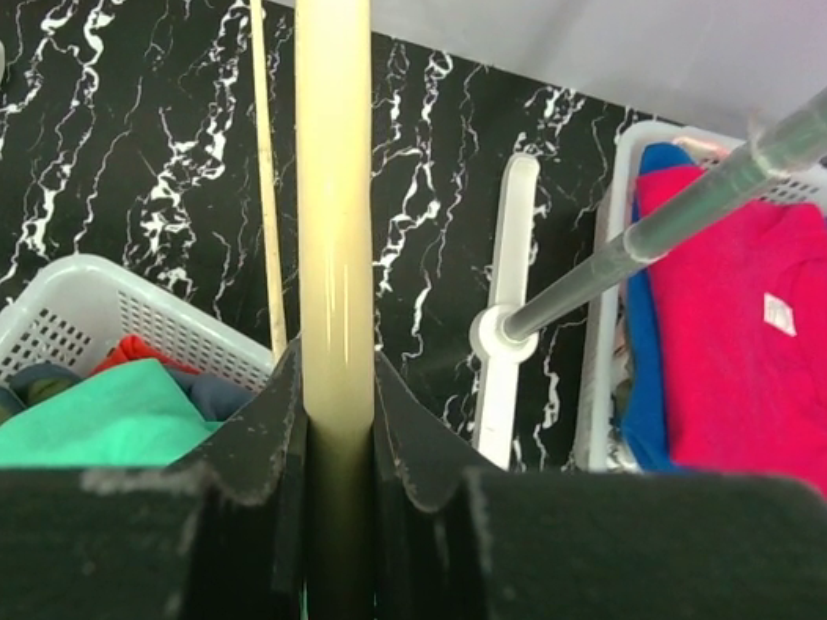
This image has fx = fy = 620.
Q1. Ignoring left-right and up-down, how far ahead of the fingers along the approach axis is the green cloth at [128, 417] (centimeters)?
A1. 10.1cm

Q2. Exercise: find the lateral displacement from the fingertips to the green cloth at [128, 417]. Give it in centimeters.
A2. 13.5cm to the left

